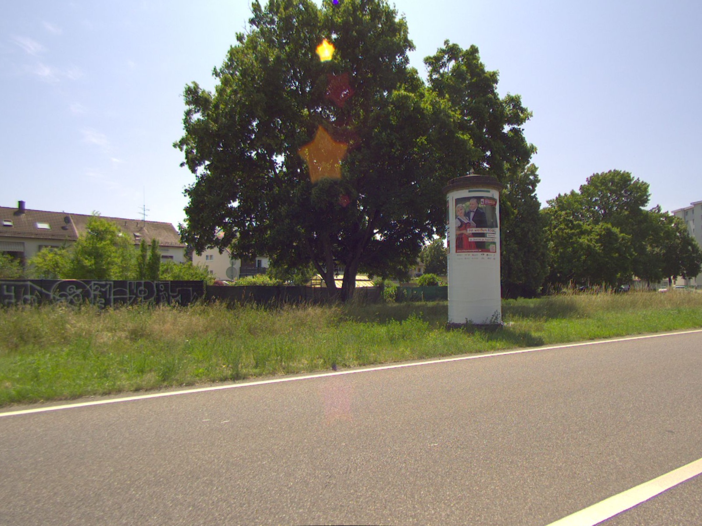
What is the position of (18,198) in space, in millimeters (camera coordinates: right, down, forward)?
(-37712, -7065, 48609)

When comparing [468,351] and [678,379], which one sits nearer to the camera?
[678,379]

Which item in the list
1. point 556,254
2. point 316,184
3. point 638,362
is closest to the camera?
point 638,362

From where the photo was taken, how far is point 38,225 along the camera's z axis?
155 feet

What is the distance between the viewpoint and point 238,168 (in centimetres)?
2126

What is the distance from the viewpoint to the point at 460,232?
1169 centimetres

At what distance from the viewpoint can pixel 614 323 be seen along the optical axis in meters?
12.4

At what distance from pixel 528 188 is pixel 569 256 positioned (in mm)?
15929

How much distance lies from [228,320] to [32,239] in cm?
4771

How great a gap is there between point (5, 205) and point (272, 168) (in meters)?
44.0

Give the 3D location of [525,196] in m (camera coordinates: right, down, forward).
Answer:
(17.72, -6.52, 44.08)

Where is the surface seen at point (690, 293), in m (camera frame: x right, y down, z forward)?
(18.49, 1.60, 23.71)

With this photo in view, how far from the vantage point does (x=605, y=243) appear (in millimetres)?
54295

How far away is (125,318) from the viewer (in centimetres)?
964

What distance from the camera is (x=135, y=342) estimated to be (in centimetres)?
827

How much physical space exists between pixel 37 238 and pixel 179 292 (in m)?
34.4

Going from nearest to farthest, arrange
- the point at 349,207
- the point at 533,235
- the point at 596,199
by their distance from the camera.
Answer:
1. the point at 349,207
2. the point at 533,235
3. the point at 596,199

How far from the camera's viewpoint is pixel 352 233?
906 inches

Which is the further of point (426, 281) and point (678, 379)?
point (426, 281)

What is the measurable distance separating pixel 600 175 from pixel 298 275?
5555 centimetres

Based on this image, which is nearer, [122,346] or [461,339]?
[122,346]

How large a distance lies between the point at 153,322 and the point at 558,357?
28.0 feet

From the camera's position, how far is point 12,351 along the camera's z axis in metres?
7.25
